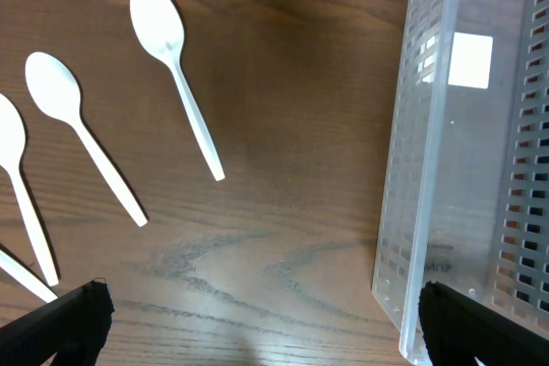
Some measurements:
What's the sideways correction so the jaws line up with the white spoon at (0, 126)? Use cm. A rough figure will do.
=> About 22 cm left, I think.
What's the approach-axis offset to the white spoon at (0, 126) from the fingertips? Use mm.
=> The white spoon at (0, 126): 193 mm.
